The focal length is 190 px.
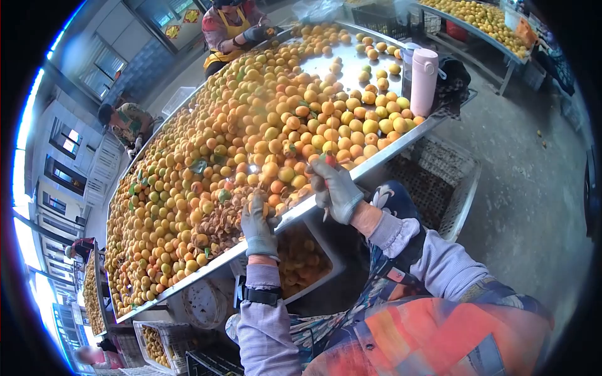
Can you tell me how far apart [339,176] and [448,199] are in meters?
0.73

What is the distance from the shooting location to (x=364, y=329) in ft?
0.83

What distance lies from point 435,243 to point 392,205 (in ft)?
0.46

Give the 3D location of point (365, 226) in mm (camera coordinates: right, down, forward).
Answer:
(100, 55, 312)

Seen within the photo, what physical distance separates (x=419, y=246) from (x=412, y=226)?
0.120ft

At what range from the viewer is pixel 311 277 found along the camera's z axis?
65.3 centimetres

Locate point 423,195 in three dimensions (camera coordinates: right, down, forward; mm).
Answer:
(546, 5, 779)

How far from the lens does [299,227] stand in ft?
2.48

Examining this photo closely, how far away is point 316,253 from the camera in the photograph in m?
0.70

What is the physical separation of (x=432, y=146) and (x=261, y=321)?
0.81 m

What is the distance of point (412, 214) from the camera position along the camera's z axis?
0.38m

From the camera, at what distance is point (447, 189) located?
2.412 feet

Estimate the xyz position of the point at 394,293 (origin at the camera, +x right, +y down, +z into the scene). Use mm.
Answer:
(190, 213, 343)

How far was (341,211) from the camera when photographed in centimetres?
31.9

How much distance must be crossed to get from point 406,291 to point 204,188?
0.67 m

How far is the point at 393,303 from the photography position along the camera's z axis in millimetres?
311

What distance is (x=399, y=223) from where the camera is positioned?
296 millimetres

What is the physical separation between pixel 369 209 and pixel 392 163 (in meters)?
0.65
